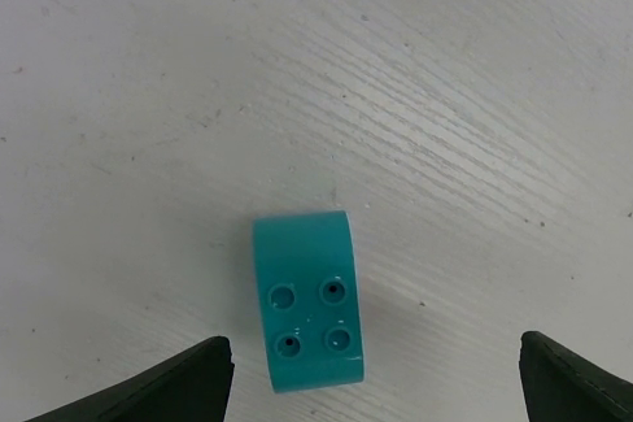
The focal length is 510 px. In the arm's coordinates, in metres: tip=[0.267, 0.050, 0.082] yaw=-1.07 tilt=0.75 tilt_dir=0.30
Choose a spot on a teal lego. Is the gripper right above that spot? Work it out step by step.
Teal lego: pixel (305, 265)
Where the gripper would land: (365, 328)
Offset right in the picture: about -0.019 m
Offset up in the picture: about 0.021 m
Picture right, in the arm's axes = (cos(yaw), sin(yaw)) = (cos(-1.07), sin(-1.07)) = (0.480, -0.877)
Picture up, in the arm's axes = (-sin(yaw), cos(yaw)) = (0.877, 0.480)
Move = offset right * picture right + offset up * picture up = -0.019 * (0.480, -0.877) + 0.021 * (0.877, 0.480) = (0.009, 0.027) m
New position = tip + move = (0.267, 0.050) + (0.009, 0.027) = (0.276, 0.077) m
Length of the move = sqrt(0.009^2 + 0.027^2) = 0.028 m
Lined up (within 0.02 m)? 0.028 >= 0.02, so no
